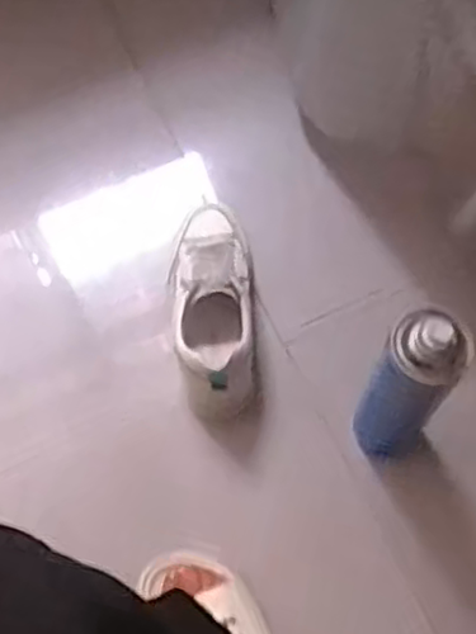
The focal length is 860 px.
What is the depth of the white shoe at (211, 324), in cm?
85.1
